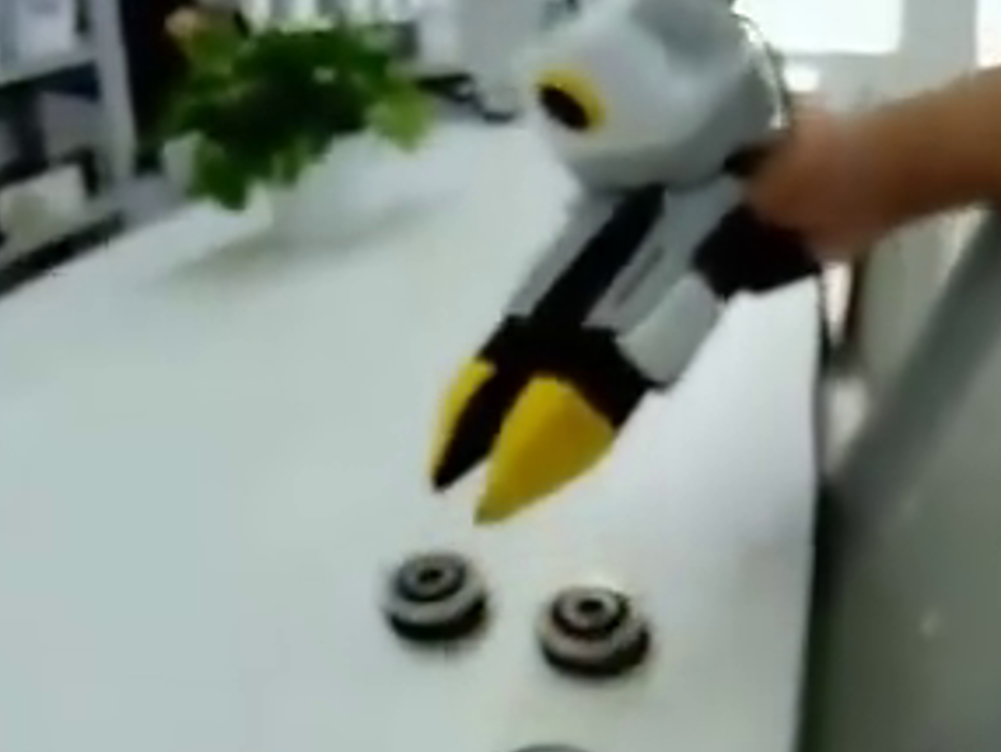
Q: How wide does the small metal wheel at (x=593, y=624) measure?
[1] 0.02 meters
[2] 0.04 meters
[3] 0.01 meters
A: [2]
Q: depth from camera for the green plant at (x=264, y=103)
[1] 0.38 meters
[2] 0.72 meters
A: [2]
